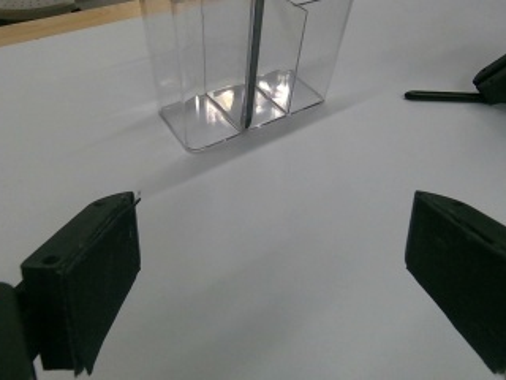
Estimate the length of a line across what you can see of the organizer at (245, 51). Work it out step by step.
Actual size ≈ 13.1 cm
Edges: (154, 75), (331, 75)
Apparent size = 331 - 154 = 177 px
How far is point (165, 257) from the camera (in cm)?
18.6
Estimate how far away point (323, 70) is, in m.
0.254
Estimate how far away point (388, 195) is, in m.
0.220
